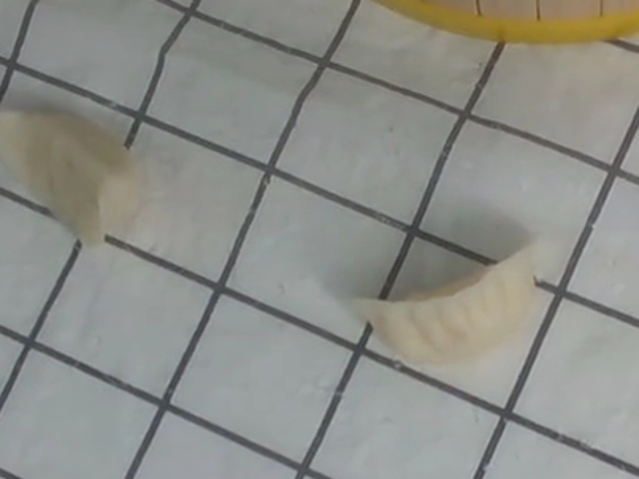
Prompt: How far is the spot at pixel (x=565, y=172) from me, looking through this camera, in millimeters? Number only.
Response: 435

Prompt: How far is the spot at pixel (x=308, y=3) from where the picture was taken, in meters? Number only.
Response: 0.467

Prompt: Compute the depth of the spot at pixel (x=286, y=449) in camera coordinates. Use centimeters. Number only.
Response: 42.8

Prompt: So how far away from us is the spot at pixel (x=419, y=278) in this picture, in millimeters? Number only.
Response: 436

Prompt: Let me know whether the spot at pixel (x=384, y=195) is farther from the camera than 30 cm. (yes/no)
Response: yes

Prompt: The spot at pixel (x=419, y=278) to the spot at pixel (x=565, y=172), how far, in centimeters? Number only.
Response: 5.4

